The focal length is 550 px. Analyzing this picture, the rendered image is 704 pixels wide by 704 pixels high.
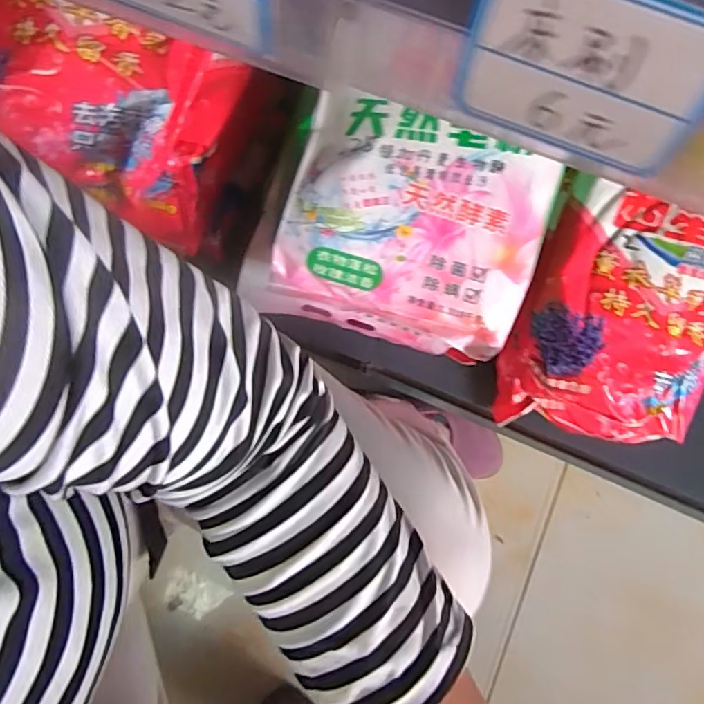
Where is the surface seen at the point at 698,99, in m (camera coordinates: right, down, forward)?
(0.067, -0.049, 0.100)

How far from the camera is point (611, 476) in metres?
0.593

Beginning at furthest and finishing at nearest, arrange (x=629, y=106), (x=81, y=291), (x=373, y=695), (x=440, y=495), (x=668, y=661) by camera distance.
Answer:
1. (x=668, y=661)
2. (x=440, y=495)
3. (x=373, y=695)
4. (x=81, y=291)
5. (x=629, y=106)

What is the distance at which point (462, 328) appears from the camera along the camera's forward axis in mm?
494

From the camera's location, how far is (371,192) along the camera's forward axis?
1.487 feet

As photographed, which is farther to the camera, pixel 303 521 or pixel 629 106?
pixel 303 521

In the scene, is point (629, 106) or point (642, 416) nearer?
point (629, 106)

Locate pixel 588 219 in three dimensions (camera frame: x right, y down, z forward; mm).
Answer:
(225, -127, 506)

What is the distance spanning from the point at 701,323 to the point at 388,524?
413 mm

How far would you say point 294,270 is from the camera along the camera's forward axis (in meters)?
0.472

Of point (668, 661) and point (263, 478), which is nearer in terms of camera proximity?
point (263, 478)

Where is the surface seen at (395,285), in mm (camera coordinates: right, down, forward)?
(39, -59, 474)

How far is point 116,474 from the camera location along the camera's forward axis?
0.622ft

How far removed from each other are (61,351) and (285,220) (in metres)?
0.328

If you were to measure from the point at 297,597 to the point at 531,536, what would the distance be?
558mm

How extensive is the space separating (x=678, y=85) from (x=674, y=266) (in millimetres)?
467

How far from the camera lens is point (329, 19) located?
117 mm

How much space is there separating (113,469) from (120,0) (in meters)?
0.138

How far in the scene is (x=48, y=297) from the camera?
0.499 ft

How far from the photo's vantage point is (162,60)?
468mm

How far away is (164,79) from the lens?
1.554 ft

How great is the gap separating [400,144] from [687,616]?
670 mm

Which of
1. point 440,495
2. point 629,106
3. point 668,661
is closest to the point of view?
point 629,106
